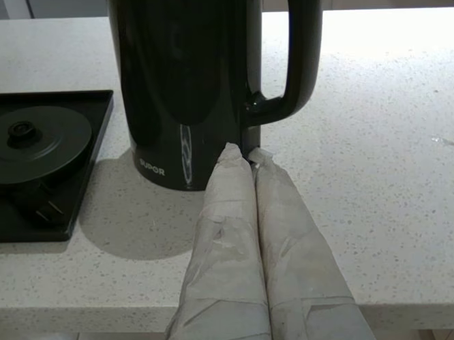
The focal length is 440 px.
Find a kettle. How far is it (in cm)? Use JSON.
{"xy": [184, 2], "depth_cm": 31.1}
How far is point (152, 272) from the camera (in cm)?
36.8
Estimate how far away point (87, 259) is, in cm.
37.9
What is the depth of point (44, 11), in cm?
191.3
